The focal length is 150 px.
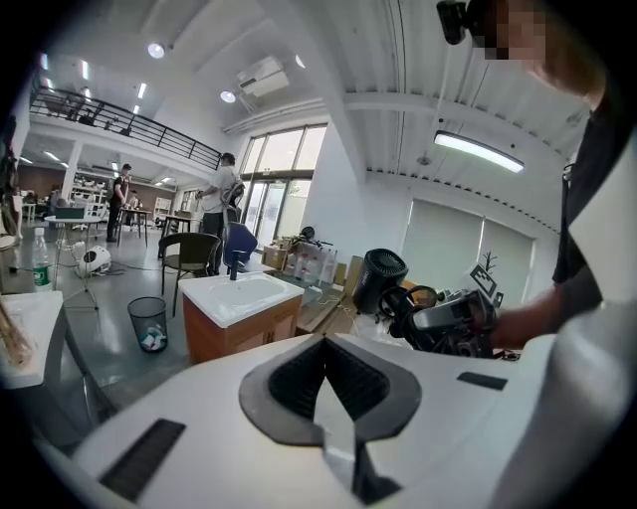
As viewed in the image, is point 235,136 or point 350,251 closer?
point 350,251

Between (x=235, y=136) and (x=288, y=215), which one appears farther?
(x=235, y=136)

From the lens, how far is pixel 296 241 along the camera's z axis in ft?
9.642

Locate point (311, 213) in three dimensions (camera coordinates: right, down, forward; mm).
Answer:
(-233, -1021, 3506)

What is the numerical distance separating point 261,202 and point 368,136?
142.41 inches

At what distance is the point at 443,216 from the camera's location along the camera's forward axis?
256.8 centimetres

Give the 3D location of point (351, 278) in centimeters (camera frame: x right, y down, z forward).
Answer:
(65.3, 48.8, 309.7)

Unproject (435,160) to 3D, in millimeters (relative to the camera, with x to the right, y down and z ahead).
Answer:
(1841, -1535, 1820)

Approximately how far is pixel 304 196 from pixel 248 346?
3846mm

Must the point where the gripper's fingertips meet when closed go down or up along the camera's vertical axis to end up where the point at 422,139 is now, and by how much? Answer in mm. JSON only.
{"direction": "up", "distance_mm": 1655}

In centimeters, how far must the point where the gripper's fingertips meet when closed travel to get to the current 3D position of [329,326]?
189.4

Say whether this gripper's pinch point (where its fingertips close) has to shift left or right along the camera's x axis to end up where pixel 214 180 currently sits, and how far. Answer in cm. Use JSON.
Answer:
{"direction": "left", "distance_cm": 141.8}

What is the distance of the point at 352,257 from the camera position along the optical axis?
3135 mm

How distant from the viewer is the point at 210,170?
468.2 centimetres

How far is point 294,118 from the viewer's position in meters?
3.644

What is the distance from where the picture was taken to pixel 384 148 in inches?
80.74

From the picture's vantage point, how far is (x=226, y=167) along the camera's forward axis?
166.3 cm

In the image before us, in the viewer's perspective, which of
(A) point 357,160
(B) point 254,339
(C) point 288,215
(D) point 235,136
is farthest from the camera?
(D) point 235,136

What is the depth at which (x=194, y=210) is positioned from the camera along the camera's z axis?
560.3cm

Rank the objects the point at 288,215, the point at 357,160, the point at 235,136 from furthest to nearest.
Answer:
the point at 235,136 → the point at 288,215 → the point at 357,160

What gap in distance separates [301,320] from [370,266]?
157.7 centimetres

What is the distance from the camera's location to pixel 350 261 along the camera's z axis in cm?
317.9

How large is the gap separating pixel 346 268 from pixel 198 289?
9.354 ft

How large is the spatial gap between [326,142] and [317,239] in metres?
2.553

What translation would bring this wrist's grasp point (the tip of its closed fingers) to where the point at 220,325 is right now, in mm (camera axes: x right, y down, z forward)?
(-351, 187, 321)

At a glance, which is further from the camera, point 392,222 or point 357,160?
point 392,222

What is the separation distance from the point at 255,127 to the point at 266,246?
16.001 ft
